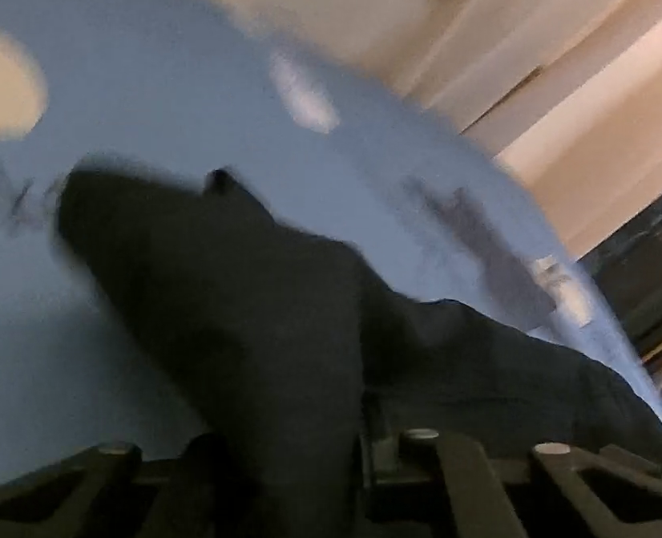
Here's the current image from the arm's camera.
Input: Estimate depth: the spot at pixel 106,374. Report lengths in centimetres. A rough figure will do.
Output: 20 cm
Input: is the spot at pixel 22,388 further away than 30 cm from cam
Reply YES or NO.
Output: NO
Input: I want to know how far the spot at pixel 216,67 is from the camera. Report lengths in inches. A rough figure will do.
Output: 17 in
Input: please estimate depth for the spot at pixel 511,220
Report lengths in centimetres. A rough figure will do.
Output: 67 cm
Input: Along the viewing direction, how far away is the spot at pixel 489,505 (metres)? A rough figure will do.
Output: 0.07 m
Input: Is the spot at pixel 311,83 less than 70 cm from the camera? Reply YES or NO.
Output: YES
